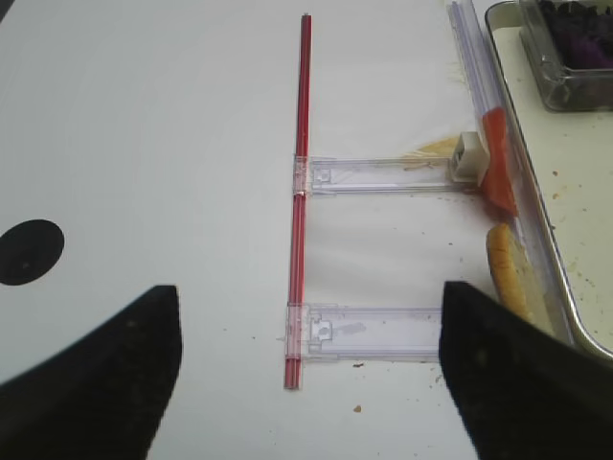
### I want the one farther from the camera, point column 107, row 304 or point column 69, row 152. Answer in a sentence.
Point column 69, row 152 is the more distant one.

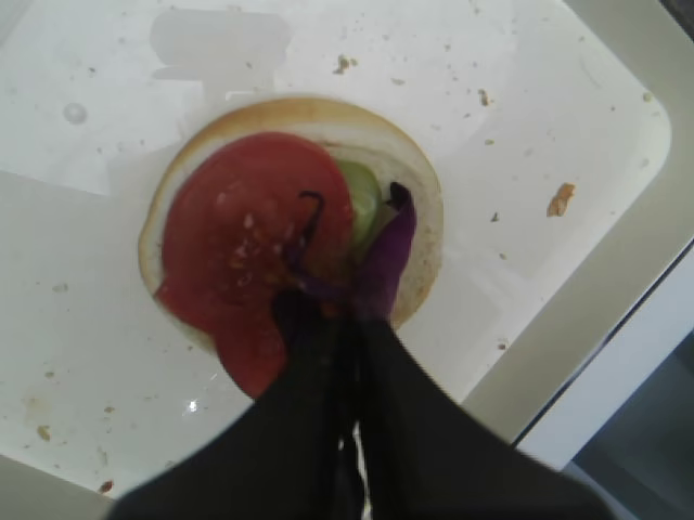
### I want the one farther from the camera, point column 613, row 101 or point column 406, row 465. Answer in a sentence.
Point column 613, row 101 is the more distant one.

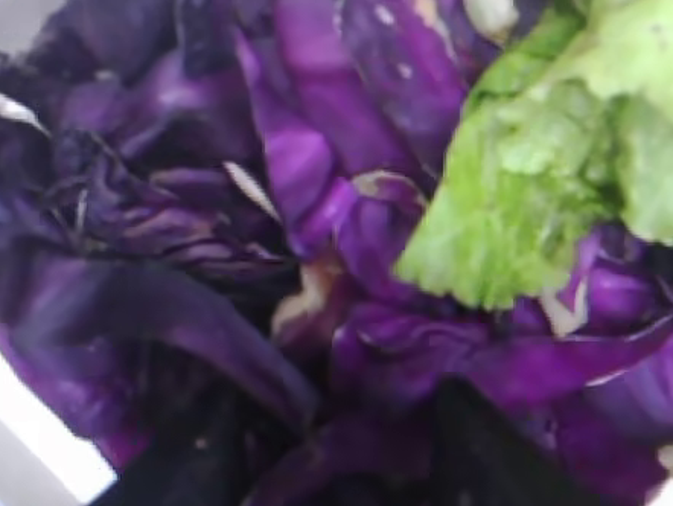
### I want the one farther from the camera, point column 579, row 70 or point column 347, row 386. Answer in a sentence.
Point column 347, row 386 is the more distant one.

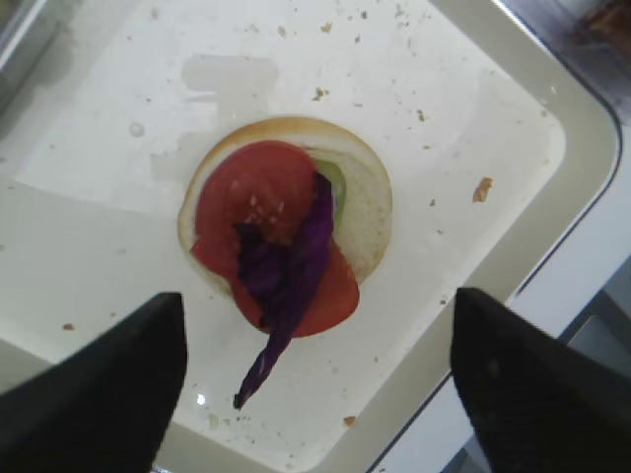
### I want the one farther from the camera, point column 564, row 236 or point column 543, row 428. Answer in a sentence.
Point column 564, row 236 is the more distant one.

